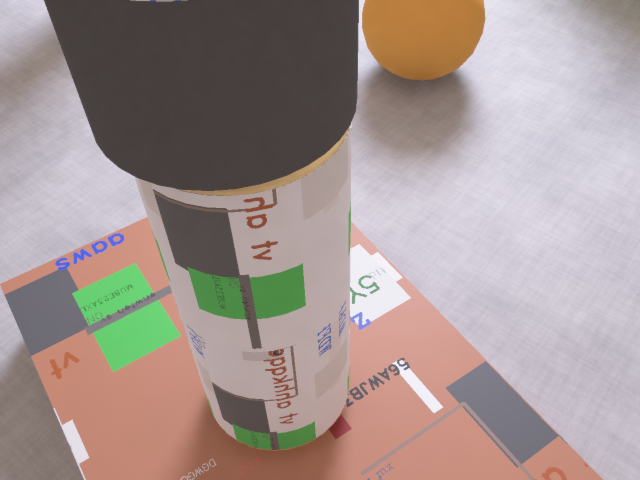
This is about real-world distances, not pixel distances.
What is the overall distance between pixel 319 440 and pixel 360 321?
0.176ft

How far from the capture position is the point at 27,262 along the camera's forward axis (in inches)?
13.31

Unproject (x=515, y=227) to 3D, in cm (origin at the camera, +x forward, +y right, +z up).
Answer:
(34.5, 10.3, 0.7)

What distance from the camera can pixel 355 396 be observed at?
0.246m

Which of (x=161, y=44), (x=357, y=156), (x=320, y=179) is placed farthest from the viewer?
(x=357, y=156)

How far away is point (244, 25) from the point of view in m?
0.104

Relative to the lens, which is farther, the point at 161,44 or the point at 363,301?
the point at 363,301

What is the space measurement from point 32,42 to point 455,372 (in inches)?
15.63

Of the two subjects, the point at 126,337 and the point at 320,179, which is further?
the point at 126,337

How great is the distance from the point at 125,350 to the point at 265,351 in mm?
104

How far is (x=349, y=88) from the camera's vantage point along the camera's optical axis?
0.134 m

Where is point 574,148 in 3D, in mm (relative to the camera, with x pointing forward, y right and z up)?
(384, 149, 54)

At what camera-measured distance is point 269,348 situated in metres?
0.179

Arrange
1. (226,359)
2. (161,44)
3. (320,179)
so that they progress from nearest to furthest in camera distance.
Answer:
(161,44) → (320,179) → (226,359)

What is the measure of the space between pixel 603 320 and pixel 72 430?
234 millimetres

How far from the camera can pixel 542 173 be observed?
0.371 metres

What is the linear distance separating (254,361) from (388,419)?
0.254 feet

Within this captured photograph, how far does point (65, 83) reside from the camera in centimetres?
44.3

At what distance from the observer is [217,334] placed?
17.7cm

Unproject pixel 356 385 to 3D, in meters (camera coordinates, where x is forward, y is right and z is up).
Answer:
(0.249, 0.014, -0.055)

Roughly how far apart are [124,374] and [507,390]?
147 millimetres

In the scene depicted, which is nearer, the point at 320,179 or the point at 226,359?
the point at 320,179

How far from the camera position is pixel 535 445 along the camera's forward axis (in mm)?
232
